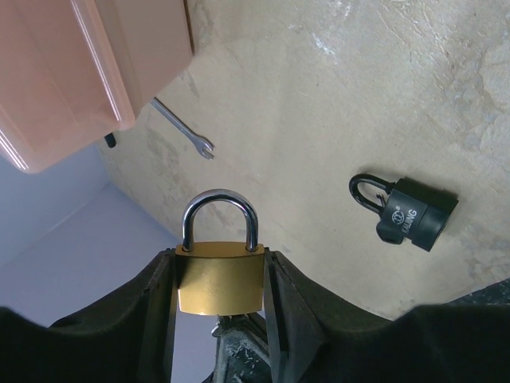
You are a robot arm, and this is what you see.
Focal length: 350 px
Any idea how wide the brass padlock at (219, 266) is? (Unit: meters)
0.037 meters wide.
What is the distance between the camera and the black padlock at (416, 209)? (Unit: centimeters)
It's 28.3 centimeters away.
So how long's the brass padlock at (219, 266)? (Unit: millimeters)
54 millimeters or so.
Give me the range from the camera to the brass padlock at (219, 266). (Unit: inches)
Maybe 5.5 inches.
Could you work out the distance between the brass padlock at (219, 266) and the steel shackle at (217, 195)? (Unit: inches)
Around 1.1 inches, point to point.
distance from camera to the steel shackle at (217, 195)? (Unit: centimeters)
It's 13.8 centimeters away.
